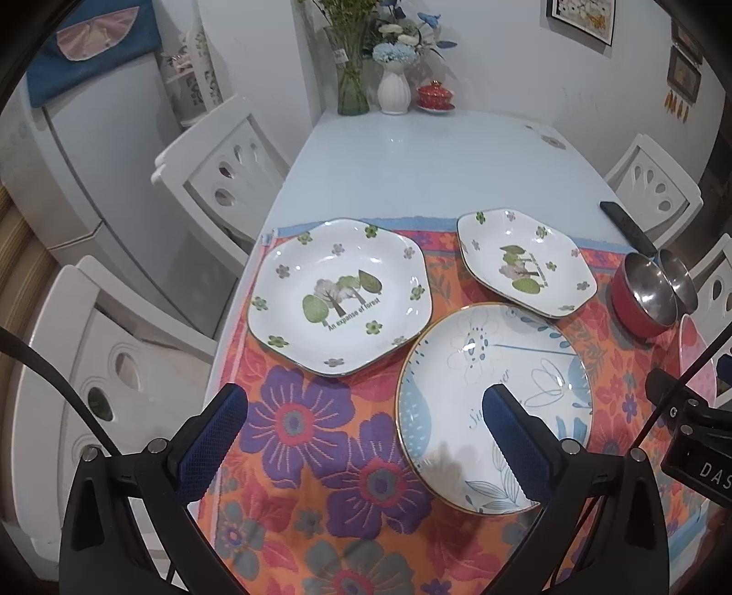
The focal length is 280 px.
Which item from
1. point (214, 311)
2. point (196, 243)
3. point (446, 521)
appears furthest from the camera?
point (214, 311)

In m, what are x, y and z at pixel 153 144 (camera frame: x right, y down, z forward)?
(-0.701, -0.538, 0.623)

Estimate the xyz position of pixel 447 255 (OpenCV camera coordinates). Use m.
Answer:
(0.104, -0.063, 0.336)

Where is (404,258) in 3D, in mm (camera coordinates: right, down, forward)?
(46, -53, 310)

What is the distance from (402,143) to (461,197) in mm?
231

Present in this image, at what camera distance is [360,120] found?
0.642 m

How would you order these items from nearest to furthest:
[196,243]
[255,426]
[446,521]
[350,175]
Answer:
[446,521] → [255,426] → [350,175] → [196,243]

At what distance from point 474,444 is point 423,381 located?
7.5 centimetres

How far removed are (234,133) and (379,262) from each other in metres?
0.429

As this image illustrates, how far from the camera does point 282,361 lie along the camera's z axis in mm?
275

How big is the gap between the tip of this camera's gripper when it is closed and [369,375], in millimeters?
135

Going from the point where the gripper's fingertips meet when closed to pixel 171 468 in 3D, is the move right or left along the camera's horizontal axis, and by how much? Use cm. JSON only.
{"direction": "left", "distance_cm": 5.3}

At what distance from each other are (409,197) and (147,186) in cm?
84.6

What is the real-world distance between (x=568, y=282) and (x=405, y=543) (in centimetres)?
34.3

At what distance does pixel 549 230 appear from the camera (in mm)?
331

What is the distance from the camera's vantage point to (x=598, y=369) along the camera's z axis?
23.7 cm

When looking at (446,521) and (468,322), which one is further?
(468,322)

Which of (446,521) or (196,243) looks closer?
(446,521)

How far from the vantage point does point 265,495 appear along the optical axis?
0.656 ft

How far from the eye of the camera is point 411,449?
0.648ft

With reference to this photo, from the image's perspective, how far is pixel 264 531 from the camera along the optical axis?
180mm

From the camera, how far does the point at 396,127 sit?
23.54 inches

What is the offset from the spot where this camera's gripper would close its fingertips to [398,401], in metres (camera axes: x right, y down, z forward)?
(0.028, 0.042, 0.084)

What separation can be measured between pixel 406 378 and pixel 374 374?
0.138ft

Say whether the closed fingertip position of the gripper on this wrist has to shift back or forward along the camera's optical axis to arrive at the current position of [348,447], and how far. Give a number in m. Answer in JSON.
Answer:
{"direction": "forward", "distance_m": 0.095}

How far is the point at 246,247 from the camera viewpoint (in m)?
0.472

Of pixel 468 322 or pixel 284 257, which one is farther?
pixel 284 257
